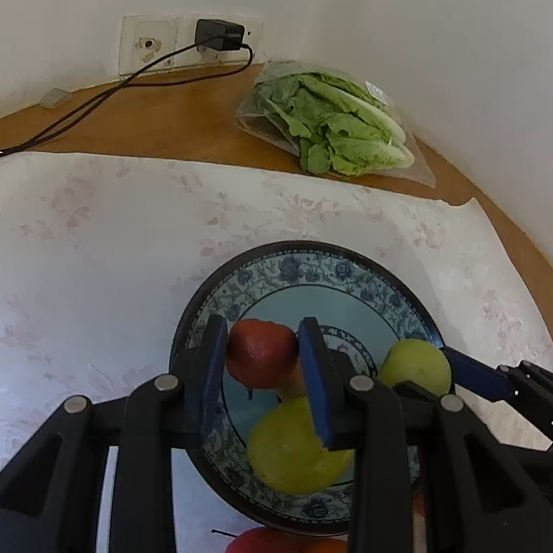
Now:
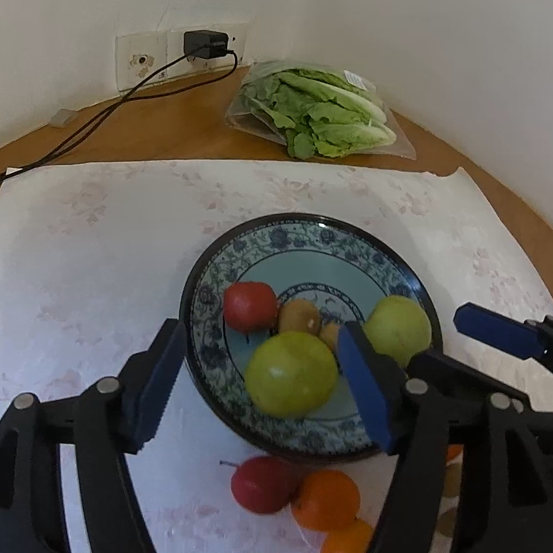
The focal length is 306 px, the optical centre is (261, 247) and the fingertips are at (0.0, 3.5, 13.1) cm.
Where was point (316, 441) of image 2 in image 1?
[319, 509]
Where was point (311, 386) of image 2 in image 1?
[324, 462]
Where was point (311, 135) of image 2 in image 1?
[327, 148]
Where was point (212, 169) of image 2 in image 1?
[214, 175]
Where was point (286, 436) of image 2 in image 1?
[287, 504]
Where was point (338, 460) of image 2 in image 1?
[343, 529]
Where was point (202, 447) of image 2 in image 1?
[192, 513]
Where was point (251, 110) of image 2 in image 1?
[265, 113]
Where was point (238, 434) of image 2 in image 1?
[235, 507]
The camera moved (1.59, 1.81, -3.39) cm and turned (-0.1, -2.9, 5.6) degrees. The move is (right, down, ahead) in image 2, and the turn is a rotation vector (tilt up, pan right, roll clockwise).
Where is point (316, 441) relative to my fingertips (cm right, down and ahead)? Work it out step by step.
Same point in image 1: (319, 509)
Lens distortion: too large to triangulate
Depth ≈ 13.6 cm
Right of the camera ≈ 2.9 cm
Down from the camera ≈ 10.2 cm
From the fingertips = (right, down, depth) - fingertips = (2.9, 10.2, 13.6) - (0.0, 3.5, 13.1) = (2.9, 6.7, 0.5) cm
If I closed now, would that point be between the fingertips? no
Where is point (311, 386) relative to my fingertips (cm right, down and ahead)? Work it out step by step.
Same point in image 1: (324, 462)
Lens distortion: too large to triangulate
Depth ≈ 12.8 cm
Right of the camera ≈ 2.3 cm
Down from the camera ≈ 6.4 cm
From the fingertips = (right, down, depth) - fingertips = (2.3, 6.4, 12.8) - (0.0, 3.5, 13.1) = (2.3, 2.9, -0.3) cm
If I closed now, would that point be between the fingertips? no
